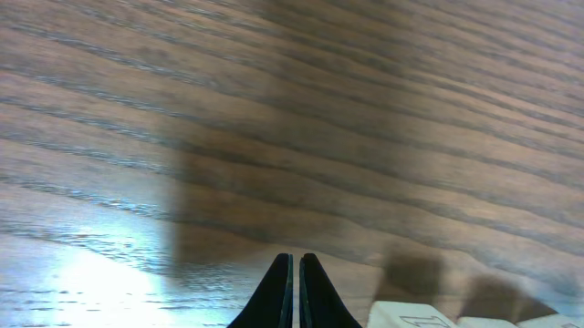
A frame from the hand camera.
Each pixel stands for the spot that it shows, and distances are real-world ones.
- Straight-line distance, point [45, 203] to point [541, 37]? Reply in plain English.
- About 210mm.
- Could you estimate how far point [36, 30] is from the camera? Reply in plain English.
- About 89mm from the camera.
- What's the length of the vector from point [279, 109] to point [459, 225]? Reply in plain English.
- Looks like 94mm.
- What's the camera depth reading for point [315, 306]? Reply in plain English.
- About 61mm.
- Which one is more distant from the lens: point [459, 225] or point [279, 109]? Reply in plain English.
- Point [459, 225] is deeper.
